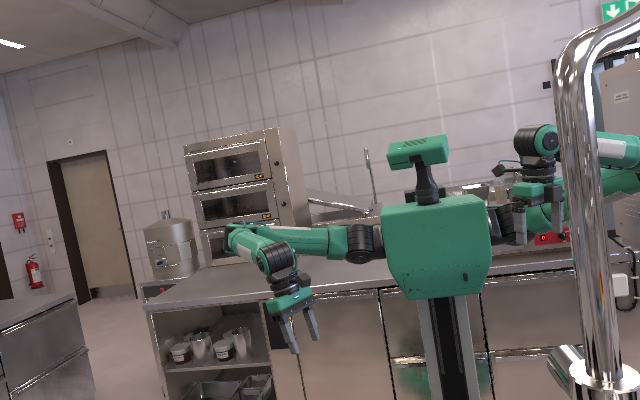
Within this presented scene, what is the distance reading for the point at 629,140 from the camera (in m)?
0.887

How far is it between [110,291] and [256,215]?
15.137ft

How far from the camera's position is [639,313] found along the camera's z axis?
1.761 meters

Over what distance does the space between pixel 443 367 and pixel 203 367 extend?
1.391 metres

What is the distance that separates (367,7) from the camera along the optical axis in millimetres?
4806

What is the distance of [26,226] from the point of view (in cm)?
594.9

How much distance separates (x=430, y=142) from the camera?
3.998 ft

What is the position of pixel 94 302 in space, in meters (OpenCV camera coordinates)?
(-3.454, 1.570, 6.111)

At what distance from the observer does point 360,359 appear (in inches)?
79.86

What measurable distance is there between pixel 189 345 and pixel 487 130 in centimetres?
399.1

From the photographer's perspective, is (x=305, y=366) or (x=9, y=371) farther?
(x=9, y=371)

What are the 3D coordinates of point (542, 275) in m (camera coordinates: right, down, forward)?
(1.010, 0.343, 1.810)

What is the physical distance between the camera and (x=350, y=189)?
16.740 ft

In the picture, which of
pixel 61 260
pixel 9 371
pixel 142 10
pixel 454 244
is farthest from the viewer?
pixel 61 260

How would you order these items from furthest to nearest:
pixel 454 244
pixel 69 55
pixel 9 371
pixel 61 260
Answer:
pixel 61 260, pixel 69 55, pixel 9 371, pixel 454 244

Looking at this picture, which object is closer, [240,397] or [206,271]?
[240,397]

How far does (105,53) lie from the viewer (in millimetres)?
5527

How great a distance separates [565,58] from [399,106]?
4.800m

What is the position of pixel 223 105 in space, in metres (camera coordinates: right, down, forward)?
(-1.280, -1.254, 5.292)

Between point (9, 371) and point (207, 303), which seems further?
point (9, 371)

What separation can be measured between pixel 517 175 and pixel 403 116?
58.03 inches

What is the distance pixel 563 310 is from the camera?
181.7 cm

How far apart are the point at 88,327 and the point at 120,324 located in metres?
0.459
